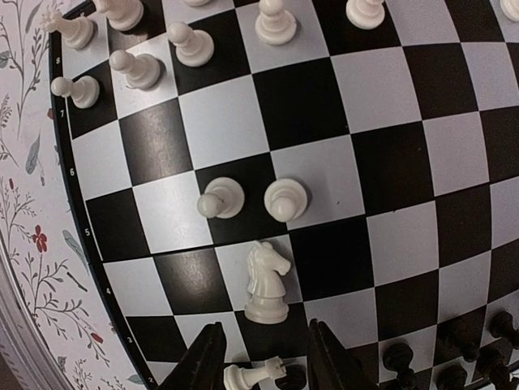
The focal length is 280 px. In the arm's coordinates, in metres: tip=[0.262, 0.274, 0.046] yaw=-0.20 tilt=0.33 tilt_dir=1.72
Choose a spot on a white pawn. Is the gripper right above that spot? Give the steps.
White pawn: pixel (195, 45)
Spot straight below the gripper: (265, 326)
Offset right in the picture ≈ -0.025 m
Offset up in the picture ≈ 0.108 m
Picture right, in the arm's axes = (cos(yaw), sin(yaw)) = (cos(-0.20), sin(-0.20)) = (0.980, -0.199)
Picture up, in the arm's axes = (-sin(yaw), cos(yaw)) = (0.199, 0.980)
Move = offset right × picture right + offset up × picture up = -0.025 × (0.980, -0.199) + 0.108 × (0.199, 0.980) = (-0.003, 0.111) m
Goal = tip + move = (0.262, 0.274) + (-0.003, 0.111) = (0.259, 0.385) m
Distance to move = √((-0.003)² + 0.111²) = 0.111 m
Lined up (within 0.02 m)? 0.111 ≥ 0.02, so no
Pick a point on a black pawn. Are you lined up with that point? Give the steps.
Black pawn: pixel (397, 357)
Spot straight below the gripper: (265, 326)
Offset right in the picture ≈ 0.062 m
Offset up in the picture ≈ -0.028 m
Picture right, in the arm's axes = (cos(yaw), sin(yaw)) = (cos(-0.20), sin(-0.20)) = (0.980, -0.199)
Picture up, in the arm's axes = (-sin(yaw), cos(yaw)) = (0.199, 0.980)
Move = offset right × picture right + offset up × picture up = 0.062 × (0.980, -0.199) + (-0.028) × (0.199, 0.980) = (0.055, -0.040) m
Goal = tip + move = (0.262, 0.274) + (0.055, -0.040) = (0.317, 0.234) m
Distance to move = √(0.055² + (-0.040)²) = 0.068 m
Lined up (within 0.02 m)? 0.068 ≥ 0.02, so no
